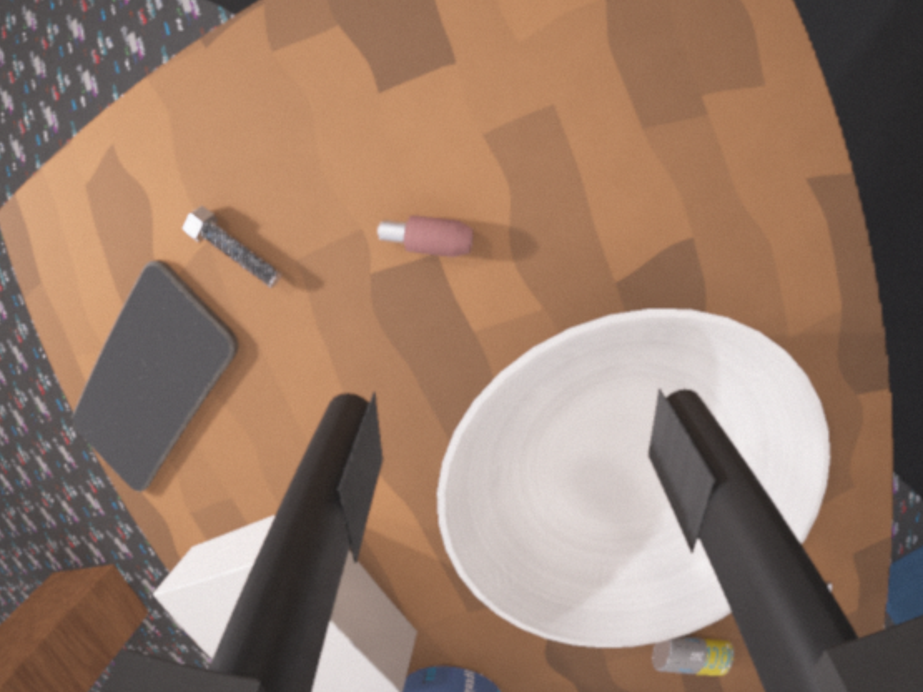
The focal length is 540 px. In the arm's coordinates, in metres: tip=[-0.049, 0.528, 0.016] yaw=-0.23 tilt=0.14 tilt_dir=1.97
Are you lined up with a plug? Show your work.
Plug: pixel (428, 235)
Going straight down, the gripper lands at: (521, 322)
Error right in the picture ≈ -0.041 m
Error up in the picture ≈ 0.044 m
Picture right, in the arm's axes = (cos(yaw), sin(yaw)) = (cos(-0.23), sin(-0.23)) = (0.974, -0.228)
Picture up, in the arm's axes = (-sin(yaw), cos(yaw)) = (0.228, 0.974)
Move = error right × picture right + error up × picture up = -0.041 × (0.974, -0.228) + 0.044 × (0.228, 0.974) = (-0.030, 0.052) m
Goal = tip + move = (-0.049, 0.528) + (-0.030, 0.052) = (-0.079, 0.580) m
Distance to move = √((-0.030)² + 0.052²) = 0.060 m
Lined up (within 0.02 m)? 0.060 ≥ 0.02, so no
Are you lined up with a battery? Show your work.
Battery: pixel (694, 656)
Going straight down, the gripper lands at: (521, 322)
Error right in the picture ≈ 0.118 m
Error up in the picture ≈ -0.216 m
Picture right, in the arm's axes = (cos(yaw), sin(yaw)) = (cos(-0.23), sin(-0.23)) = (0.974, -0.228)
Picture up, in the arm's axes = (-sin(yaw), cos(yaw)) = (0.228, 0.974)
Move = error right × picture right + error up × picture up = 0.118 × (0.974, -0.228) + (-0.216) × (0.228, 0.974) = (0.066, -0.237) m
Goal = tip + move = (-0.049, 0.528) + (0.066, -0.237) = (0.017, 0.291) m
Distance to move = √(0.066² + (-0.237)²) = 0.246 m
Lined up (within 0.02 m)? 0.246 ≥ 0.02, so no
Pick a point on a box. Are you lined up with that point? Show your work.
Box: pixel (353, 637)
Going straight down, the gripper lands at: (521, 322)
Error right in the picture ≈ -0.089 m
Error up in the picture ≈ -0.169 m
Picture right, in the arm's axes = (cos(yaw), sin(yaw)) = (cos(-0.23), sin(-0.23)) = (0.974, -0.228)
Picture up, in the arm's axes = (-sin(yaw), cos(yaw)) = (0.228, 0.974)
Move = error right × picture right + error up × picture up = -0.089 × (0.974, -0.228) + (-0.169) × (0.228, 0.974) = (-0.125, -0.144) m
Goal = tip + move = (-0.049, 0.528) + (-0.125, -0.144) = (-0.174, 0.384) m
Distance to move = √((-0.125)² + (-0.144)²) = 0.191 m
Lined up (within 0.02 m)? 0.191 ≥ 0.02, so no
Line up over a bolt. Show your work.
Bolt: pixel (230, 245)
Going straight down, the gripper lands at: (521, 322)
Error right in the picture ≈ -0.144 m
Error up in the picture ≈ 0.042 m
Picture right, in the arm's axes = (cos(yaw), sin(yaw)) = (cos(-0.23), sin(-0.23)) = (0.974, -0.228)
Picture up, in the arm's axes = (-sin(yaw), cos(yaw)) = (0.228, 0.974)
Move = error right × picture right + error up × picture up = -0.144 × (0.974, -0.228) + 0.042 × (0.228, 0.974) = (-0.131, 0.074) m
Goal = tip + move = (-0.049, 0.528) + (-0.131, 0.074) = (-0.180, 0.602) m
Distance to move = √((-0.131)² + 0.074²) = 0.150 m
Lined up before the move (within 0.02 m)? 0.150 ≥ 0.02, so no
